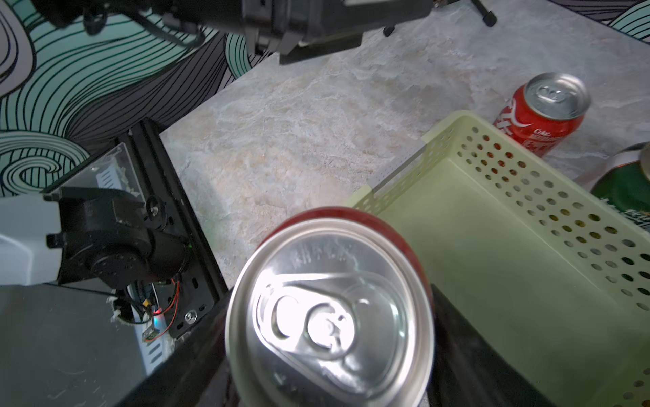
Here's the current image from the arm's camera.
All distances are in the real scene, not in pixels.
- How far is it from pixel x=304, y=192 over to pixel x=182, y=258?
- Approximately 19.6 centimetres.
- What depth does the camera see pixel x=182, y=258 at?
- Approximately 32.6 centimetres.
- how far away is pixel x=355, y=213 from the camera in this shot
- Approximately 7.0 centimetres.
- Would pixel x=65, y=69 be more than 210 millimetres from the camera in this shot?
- Yes.
